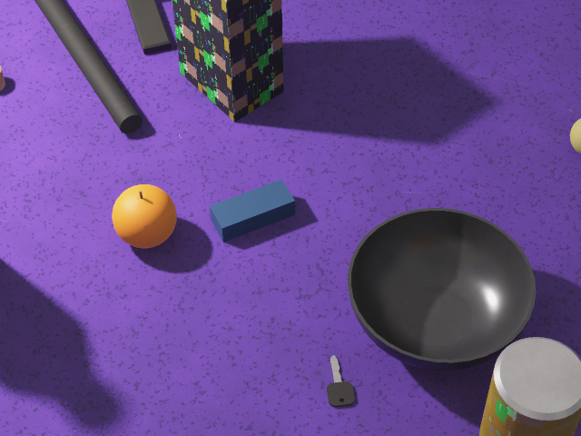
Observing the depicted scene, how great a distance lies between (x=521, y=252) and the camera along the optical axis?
1.10 meters

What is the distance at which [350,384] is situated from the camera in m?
1.08

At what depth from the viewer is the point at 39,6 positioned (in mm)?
1357

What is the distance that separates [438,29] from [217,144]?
0.28 meters

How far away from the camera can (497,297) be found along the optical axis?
112.0 cm

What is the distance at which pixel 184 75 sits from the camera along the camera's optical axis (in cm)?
130.7

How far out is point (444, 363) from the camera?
40.64 inches

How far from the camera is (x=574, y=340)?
1.11 metres

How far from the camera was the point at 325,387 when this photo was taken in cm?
108.2

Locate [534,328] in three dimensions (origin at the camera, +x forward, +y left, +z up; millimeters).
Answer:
(1117, -218, -99)

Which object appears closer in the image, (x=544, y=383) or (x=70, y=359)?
(x=544, y=383)

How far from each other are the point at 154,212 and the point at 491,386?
351 millimetres

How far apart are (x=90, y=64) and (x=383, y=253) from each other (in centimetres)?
38.0

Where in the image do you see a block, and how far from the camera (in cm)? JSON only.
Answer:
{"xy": [252, 210], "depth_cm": 117.4}

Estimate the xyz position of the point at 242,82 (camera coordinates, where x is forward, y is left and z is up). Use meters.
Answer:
(1.236, 0.047, 0.134)

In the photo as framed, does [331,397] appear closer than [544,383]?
No

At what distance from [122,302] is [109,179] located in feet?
0.48

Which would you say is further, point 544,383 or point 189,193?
point 189,193

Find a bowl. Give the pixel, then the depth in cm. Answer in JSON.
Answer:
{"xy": [440, 288], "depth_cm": 114.0}
